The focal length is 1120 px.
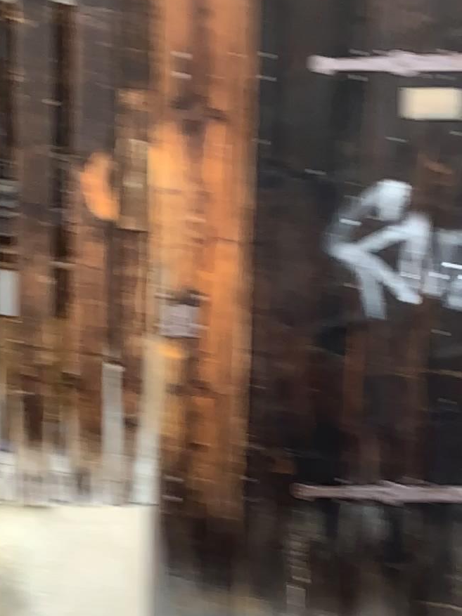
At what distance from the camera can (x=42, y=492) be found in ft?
12.2

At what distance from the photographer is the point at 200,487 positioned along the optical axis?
147 inches

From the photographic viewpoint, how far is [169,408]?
3.70 meters

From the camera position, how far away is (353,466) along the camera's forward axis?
12.3 feet

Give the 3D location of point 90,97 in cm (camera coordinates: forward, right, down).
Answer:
(359, -45, -67)

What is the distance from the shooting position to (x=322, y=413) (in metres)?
3.72

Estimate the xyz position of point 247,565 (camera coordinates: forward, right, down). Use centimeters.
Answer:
(376, 6, 87)

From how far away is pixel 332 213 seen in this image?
365cm

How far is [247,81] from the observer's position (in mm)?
3597

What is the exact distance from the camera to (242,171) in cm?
363

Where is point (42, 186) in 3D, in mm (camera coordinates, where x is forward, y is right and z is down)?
(3609, -608, -391)

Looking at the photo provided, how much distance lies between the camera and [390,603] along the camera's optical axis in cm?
379
